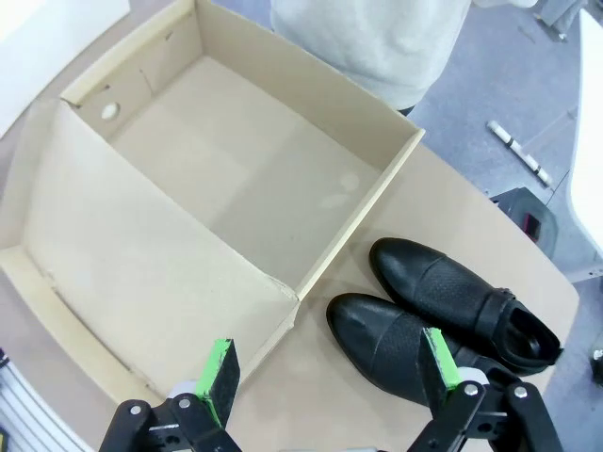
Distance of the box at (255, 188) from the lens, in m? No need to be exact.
Somewhere near 0.39 m.
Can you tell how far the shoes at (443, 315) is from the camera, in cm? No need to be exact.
31 cm from the camera.
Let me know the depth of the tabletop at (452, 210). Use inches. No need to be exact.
The tabletop at (452, 210) sits about 15 in away.
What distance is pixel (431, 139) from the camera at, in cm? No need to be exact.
About 136 cm.
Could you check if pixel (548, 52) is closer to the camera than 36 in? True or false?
False.
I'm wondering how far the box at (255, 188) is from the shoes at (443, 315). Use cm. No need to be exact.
My estimate is 24 cm.
